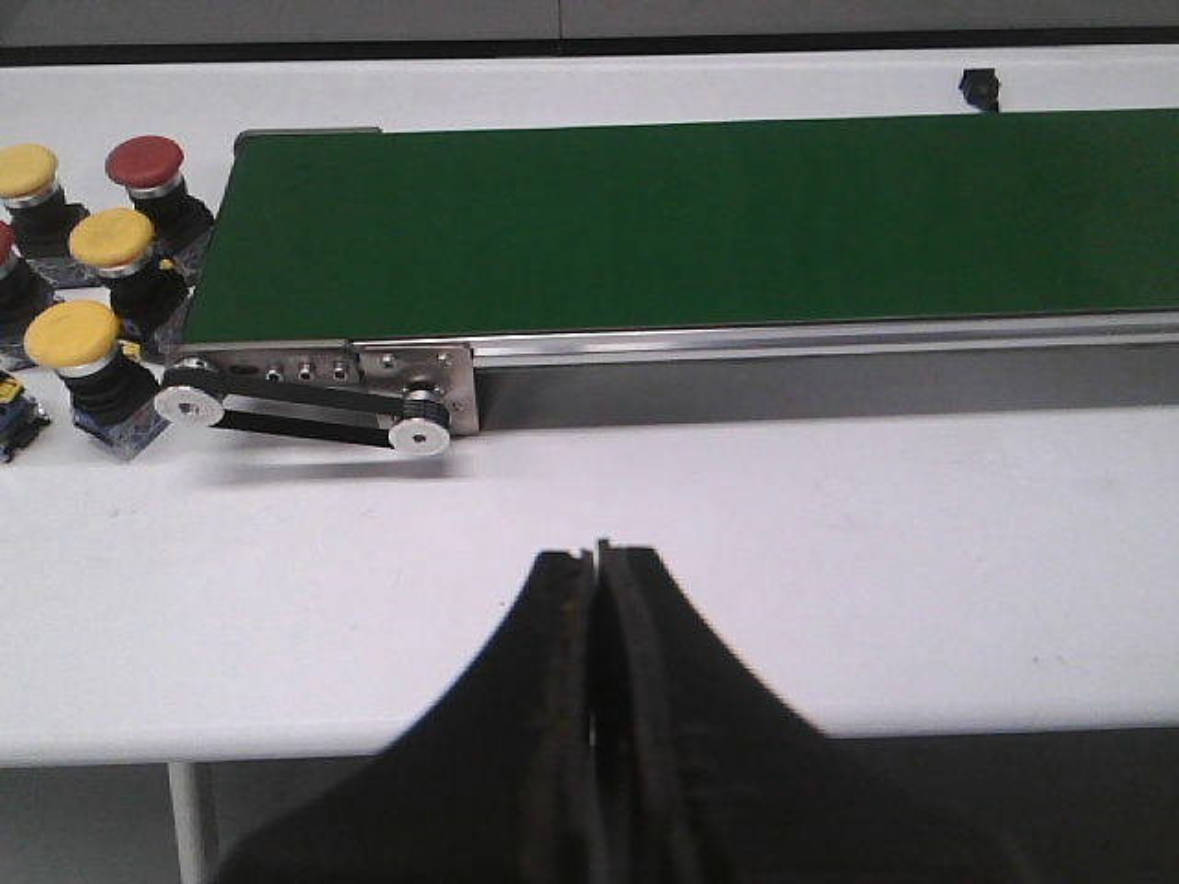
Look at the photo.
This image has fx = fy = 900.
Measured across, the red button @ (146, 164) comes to 0.038 m.
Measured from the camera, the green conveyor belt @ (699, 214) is 0.450 m away.
